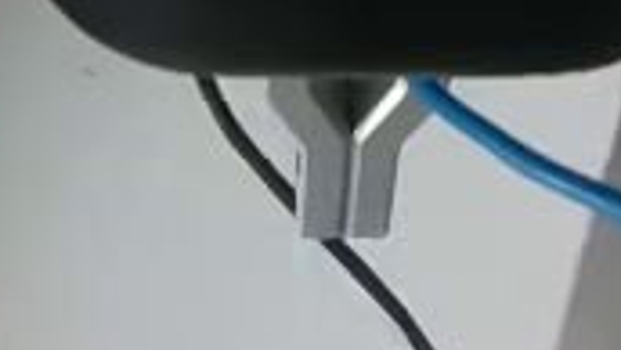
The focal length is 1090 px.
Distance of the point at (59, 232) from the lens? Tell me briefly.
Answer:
The point at (59, 232) appears at a camera distance of 1293 millimeters.
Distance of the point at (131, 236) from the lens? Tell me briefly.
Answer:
The point at (131, 236) appears at a camera distance of 1239 millimeters.
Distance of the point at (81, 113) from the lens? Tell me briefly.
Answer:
The point at (81, 113) appears at a camera distance of 1369 millimeters.
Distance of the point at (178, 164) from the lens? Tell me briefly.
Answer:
The point at (178, 164) appears at a camera distance of 1259 millimeters.
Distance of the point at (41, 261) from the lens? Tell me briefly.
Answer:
The point at (41, 261) appears at a camera distance of 1282 millimeters.
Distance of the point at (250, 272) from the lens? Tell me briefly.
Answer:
The point at (250, 272) appears at a camera distance of 1151 millimeters.
